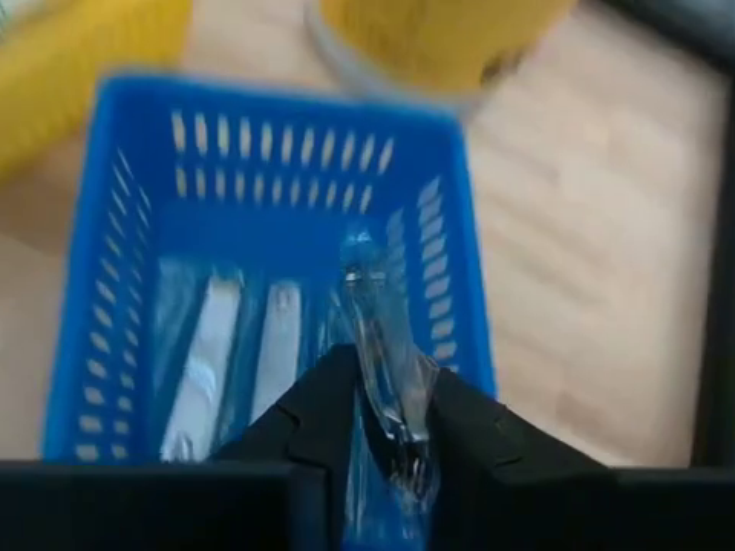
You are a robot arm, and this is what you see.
Q: Report the depth value at the blue bin at 143,267. Round it.
A: The blue bin at 143,267 sits about 6in away.
Q: Can you tell me which is farther away, the point at 631,464 or the point at 458,484?
A: Probably the point at 631,464.
Q: What's the camera depth reading for the point at 389,23? Round it.
A: The depth is 8in.
Q: closest to cam between the point at 574,133 and the point at 2,259?
A: The point at 2,259, it seems.
